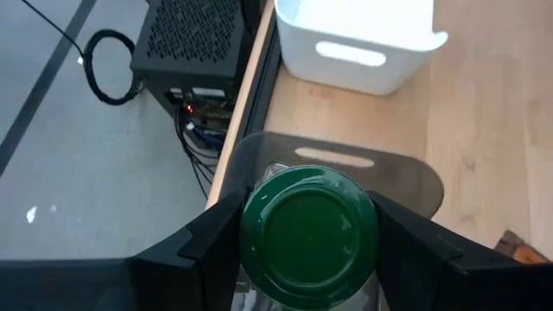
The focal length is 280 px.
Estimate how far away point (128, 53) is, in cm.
124.4
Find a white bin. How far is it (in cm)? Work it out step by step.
Pixel: (358, 43)
Edge pixels: (282, 47), (439, 47)
Apparent size = 439 − 282 = 157 px
Physical size ≈ 12.2 cm
Depth = focal length × physical size / apparent size = 280 × 12.2 / 157 = 21.8 cm
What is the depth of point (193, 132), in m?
0.850
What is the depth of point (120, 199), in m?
1.088
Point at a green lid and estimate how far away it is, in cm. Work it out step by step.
Pixel: (309, 224)
Edge pixels: (240, 238), (378, 238)
Apparent size = 378 − 240 = 138 px
Physical size ≈ 4.1 cm
Depth = focal length × physical size / apparent size = 280 × 4.1 / 138 = 8.3 cm
